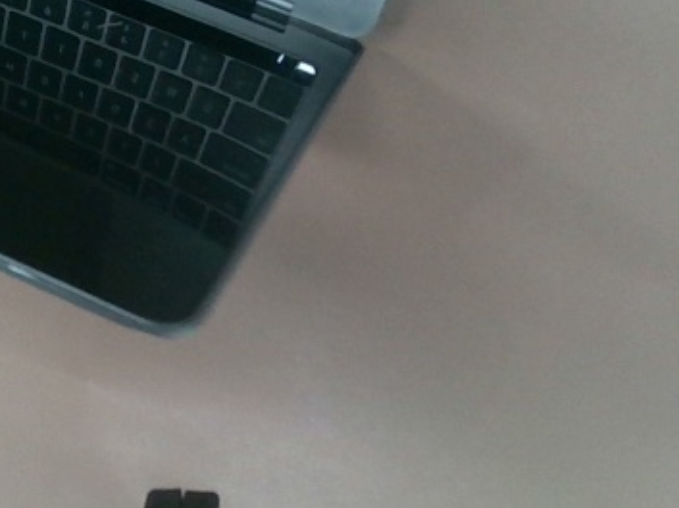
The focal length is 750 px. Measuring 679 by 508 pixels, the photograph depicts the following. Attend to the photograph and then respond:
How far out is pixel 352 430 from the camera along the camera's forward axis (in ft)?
1.39

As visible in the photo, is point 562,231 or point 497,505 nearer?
point 562,231

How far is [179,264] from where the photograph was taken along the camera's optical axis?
255 mm

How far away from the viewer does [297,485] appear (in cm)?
45.7

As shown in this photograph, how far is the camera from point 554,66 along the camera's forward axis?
0.989 feet

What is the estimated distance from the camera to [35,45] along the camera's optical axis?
1.057 ft

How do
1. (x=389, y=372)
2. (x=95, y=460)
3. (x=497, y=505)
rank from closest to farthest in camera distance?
1. (x=389, y=372)
2. (x=497, y=505)
3. (x=95, y=460)

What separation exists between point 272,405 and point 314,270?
0.10 m

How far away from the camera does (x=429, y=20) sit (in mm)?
300

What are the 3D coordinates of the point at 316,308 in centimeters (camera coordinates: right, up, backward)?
(-1.3, -2.8, -38.3)

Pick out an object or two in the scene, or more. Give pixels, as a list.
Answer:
- screen (22, 129)

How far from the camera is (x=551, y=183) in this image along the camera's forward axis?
1.072 feet

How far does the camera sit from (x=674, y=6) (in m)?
0.28

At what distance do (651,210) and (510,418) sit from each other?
13.1cm

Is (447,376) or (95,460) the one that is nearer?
(447,376)

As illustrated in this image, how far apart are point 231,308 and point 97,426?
0.15 meters

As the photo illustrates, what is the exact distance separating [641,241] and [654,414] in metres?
0.10

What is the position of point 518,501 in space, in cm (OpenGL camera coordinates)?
(9.8, -13.7, -42.6)
